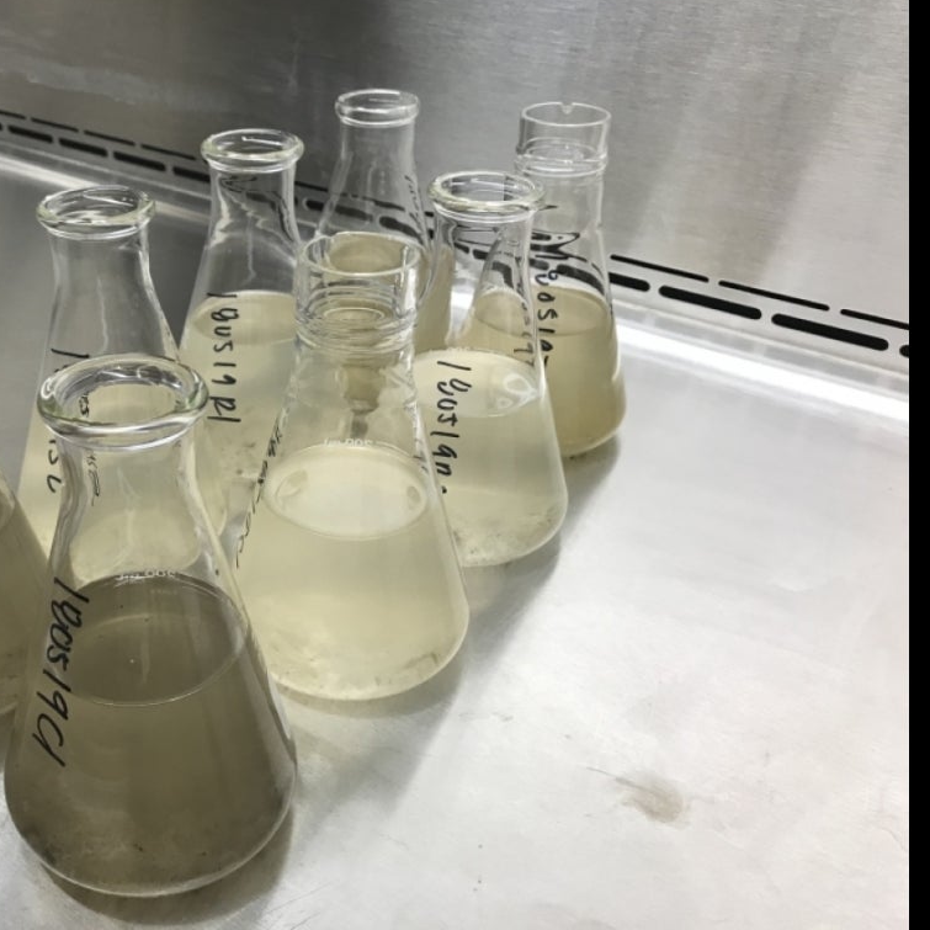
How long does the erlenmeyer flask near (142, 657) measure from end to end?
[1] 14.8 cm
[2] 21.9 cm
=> [1]
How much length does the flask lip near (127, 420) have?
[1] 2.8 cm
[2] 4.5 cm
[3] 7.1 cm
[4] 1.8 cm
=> [2]
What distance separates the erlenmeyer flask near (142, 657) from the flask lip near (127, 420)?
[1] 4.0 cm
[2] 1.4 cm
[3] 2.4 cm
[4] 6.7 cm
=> [4]
